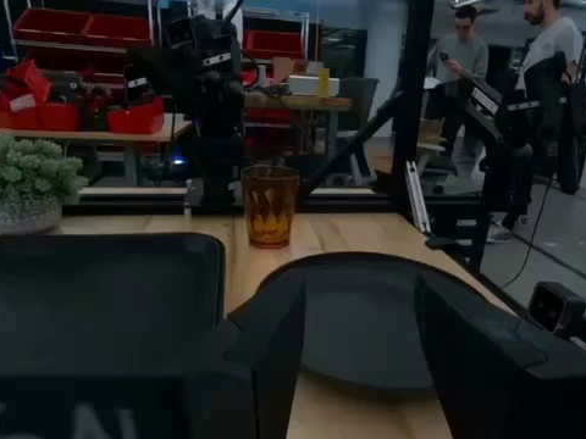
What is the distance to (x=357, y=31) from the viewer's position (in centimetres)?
497.7

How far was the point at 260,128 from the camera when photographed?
3.401 metres

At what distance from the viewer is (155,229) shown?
0.683 m

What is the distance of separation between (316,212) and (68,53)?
447.4 cm

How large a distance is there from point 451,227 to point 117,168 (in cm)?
334.4

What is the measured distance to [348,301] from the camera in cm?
45.1

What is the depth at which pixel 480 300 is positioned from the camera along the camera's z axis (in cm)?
8.2

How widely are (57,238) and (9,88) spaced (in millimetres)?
2201

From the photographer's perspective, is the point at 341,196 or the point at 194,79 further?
the point at 341,196

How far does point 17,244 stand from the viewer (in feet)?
1.857

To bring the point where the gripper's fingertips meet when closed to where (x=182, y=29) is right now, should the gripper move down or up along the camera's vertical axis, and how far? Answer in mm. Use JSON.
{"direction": "up", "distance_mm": 274}

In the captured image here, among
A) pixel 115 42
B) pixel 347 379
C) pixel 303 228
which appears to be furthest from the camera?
pixel 115 42

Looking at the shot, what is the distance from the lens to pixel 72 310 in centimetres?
43.5

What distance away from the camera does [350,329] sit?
400mm

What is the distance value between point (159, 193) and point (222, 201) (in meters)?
0.179

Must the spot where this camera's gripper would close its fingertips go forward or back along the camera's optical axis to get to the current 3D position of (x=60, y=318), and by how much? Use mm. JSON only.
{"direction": "forward", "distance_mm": 312}

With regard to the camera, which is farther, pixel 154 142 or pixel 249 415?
pixel 154 142

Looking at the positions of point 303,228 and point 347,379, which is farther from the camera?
point 303,228

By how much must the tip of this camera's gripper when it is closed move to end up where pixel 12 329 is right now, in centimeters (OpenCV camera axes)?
(-28.8, 8.6, 29.4)

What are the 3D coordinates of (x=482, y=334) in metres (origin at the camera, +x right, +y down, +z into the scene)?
(0.034, 0.021, 0.068)

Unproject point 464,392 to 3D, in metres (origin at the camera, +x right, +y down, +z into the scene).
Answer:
(0.034, 0.035, 0.075)

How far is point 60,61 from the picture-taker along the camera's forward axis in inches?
167.66

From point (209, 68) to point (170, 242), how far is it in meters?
0.245

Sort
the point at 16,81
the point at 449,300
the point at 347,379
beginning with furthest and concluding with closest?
the point at 16,81, the point at 347,379, the point at 449,300

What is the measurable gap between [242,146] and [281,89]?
1.815 m

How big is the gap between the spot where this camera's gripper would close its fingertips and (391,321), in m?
0.330

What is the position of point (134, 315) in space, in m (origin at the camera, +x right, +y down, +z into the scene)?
(-0.163, 0.100, 0.426)
